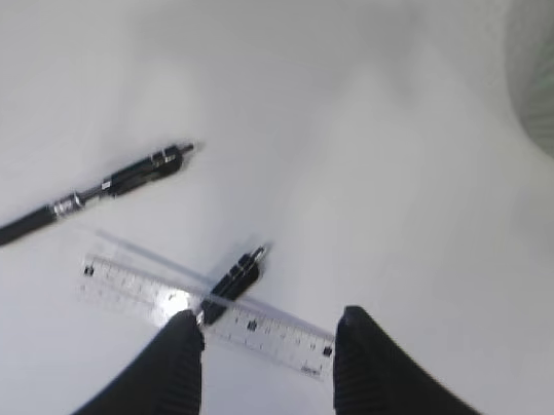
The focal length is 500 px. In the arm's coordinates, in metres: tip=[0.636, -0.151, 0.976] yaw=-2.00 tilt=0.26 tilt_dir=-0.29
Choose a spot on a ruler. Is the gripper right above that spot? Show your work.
Ruler: pixel (125, 290)
Spot straight below the gripper: (268, 206)
Gap right in the image ≈ -0.082 m
Gap up in the image ≈ -0.046 m
Image right, in the arm's axes = (cos(yaw), sin(yaw)) = (cos(-2.00), sin(-2.00)) = (-0.416, -0.909)
Image up, in the arm's axes = (-sin(yaw), cos(yaw)) = (0.909, -0.416)
Move = gap right * image right + gap up * image up = -0.082 * (-0.416, -0.909) + (-0.046) * (0.909, -0.416) = (-0.008, 0.094) m
Goal = tip + move = (0.636, -0.151) + (-0.008, 0.094) = (0.628, -0.057) m
Length of the move = sqrt((-0.008)^2 + 0.094^2) = 0.094 m
Lined up (within 0.02 m)? 0.094 >= 0.02, so no
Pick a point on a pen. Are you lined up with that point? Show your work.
Pen: pixel (164, 163)
Spot straight below the gripper: (268, 206)
Gap right in the image ≈ -0.060 m
Gap up in the image ≈ 0.026 m
Image right, in the arm's axes = (cos(yaw), sin(yaw)) = (cos(-2.00), sin(-2.00)) = (-0.416, -0.909)
Image up, in the arm's axes = (-sin(yaw), cos(yaw)) = (0.909, -0.416)
Move = gap right * image right + gap up * image up = -0.060 * (-0.416, -0.909) + 0.026 * (0.909, -0.416) = (0.049, 0.044) m
Goal = tip + move = (0.636, -0.151) + (0.049, 0.044) = (0.685, -0.107) m
Length of the move = sqrt(0.049^2 + 0.044^2) = 0.066 m
Lined up (within 0.02 m)? 0.066 >= 0.02, so no
